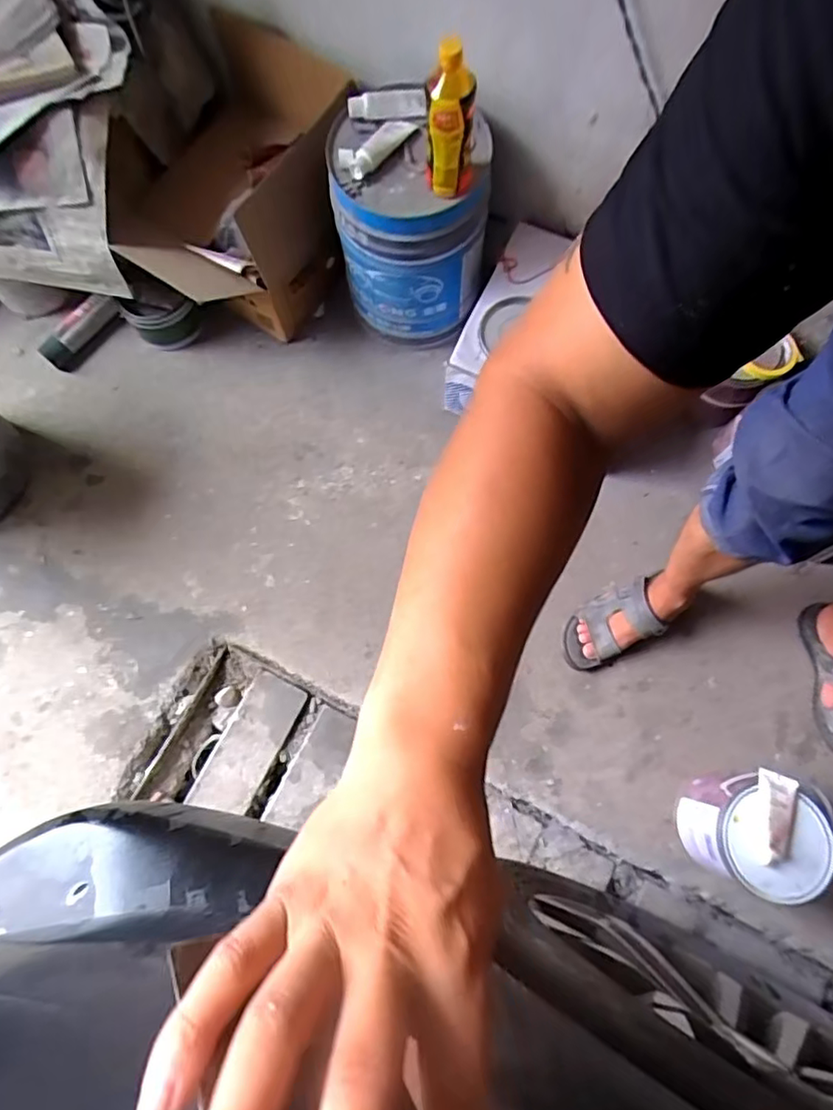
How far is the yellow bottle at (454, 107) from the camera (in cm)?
79.0
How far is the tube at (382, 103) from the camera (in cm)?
88.3
